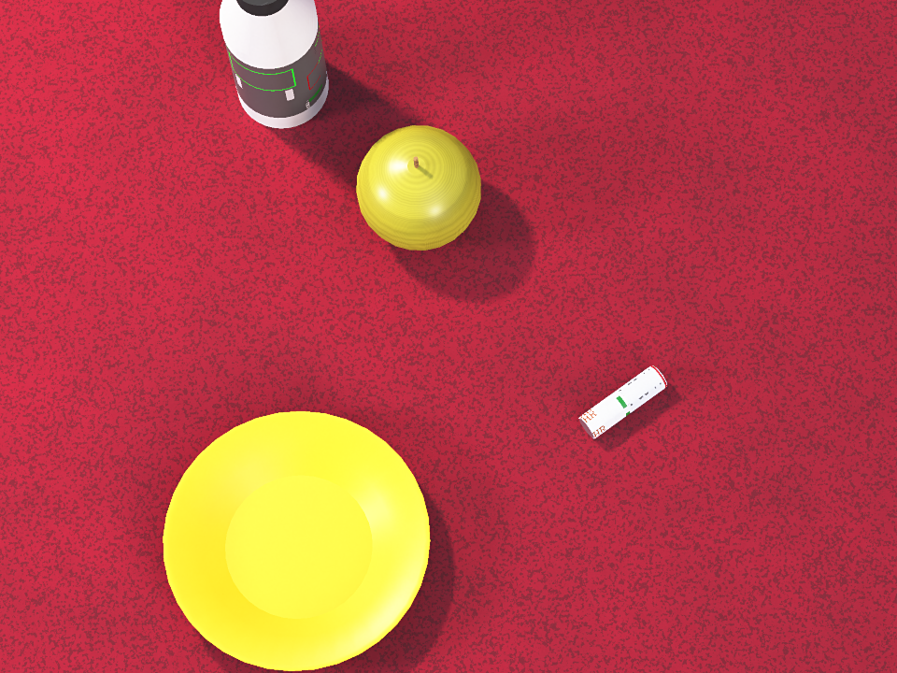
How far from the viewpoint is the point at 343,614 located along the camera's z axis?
1423 millimetres

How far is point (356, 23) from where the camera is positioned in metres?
1.54

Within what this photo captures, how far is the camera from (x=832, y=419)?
4.783 feet

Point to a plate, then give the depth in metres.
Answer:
(296,540), 1.440 metres

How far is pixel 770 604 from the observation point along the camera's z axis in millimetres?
1426

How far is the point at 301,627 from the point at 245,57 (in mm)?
306

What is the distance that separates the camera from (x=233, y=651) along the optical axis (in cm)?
140.6

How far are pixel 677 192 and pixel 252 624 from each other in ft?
1.11

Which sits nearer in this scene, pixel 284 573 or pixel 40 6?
pixel 284 573

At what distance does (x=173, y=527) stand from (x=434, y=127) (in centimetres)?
27.5

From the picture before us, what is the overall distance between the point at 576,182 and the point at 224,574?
295 millimetres

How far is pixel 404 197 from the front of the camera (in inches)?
56.82

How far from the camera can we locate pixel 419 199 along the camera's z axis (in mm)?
1443

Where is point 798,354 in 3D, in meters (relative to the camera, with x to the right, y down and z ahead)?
(0.192, 0.010, 1.470)

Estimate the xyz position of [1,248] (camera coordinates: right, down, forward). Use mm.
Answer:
(-250, -49, 1504)

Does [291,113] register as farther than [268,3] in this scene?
Yes

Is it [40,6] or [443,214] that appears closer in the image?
[443,214]

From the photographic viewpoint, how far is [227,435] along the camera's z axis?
4.739 feet
